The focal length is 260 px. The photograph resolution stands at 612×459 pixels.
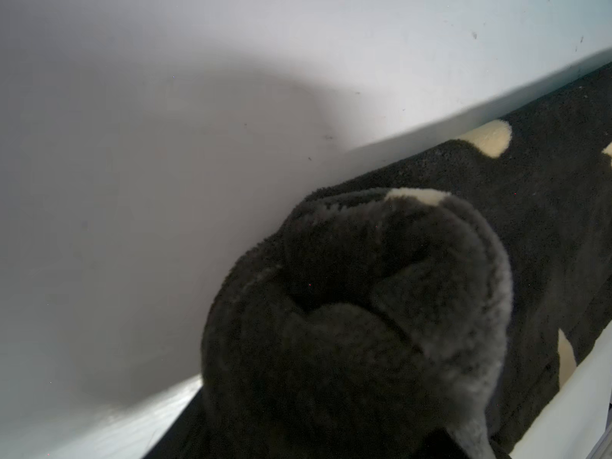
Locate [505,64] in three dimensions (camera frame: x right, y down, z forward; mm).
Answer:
(127, -98, 158)

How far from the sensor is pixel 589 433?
0.378 meters

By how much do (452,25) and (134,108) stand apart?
6.13 inches

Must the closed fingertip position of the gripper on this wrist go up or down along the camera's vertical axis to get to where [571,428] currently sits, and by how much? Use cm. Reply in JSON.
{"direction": "down", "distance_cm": 19.3}

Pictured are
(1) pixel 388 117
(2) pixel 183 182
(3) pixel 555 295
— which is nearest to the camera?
(2) pixel 183 182

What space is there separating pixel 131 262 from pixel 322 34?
10.5cm

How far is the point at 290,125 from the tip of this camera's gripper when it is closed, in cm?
8.8

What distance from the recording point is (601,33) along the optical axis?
0.217m

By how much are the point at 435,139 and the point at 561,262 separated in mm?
158

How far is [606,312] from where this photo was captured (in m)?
0.275

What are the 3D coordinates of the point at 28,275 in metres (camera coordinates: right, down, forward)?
(-0.078, 0.012, 0.074)

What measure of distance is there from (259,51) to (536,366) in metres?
0.281

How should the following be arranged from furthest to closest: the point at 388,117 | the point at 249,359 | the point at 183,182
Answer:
1. the point at 388,117
2. the point at 183,182
3. the point at 249,359

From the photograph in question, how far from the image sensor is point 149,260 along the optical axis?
3.43 inches

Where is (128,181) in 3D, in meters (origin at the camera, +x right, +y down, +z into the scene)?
(-0.055, -0.014, 0.081)

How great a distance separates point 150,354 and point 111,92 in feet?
0.264

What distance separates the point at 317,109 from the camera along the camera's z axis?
104 mm

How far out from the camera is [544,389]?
0.214 meters

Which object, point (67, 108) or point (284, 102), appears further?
point (284, 102)

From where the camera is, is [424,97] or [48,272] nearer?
[48,272]

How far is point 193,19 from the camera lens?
0.082 meters

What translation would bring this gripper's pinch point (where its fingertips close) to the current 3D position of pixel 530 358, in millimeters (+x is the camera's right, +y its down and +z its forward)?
(171, 44, 99)

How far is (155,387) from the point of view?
3.74 inches

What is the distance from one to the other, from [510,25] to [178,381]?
0.253 meters

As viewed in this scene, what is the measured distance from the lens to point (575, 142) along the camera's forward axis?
18.3 cm

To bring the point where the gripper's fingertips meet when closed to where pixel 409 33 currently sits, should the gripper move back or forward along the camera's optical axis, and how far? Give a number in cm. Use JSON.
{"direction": "forward", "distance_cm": 2.4}

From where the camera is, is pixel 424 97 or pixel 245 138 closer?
pixel 245 138
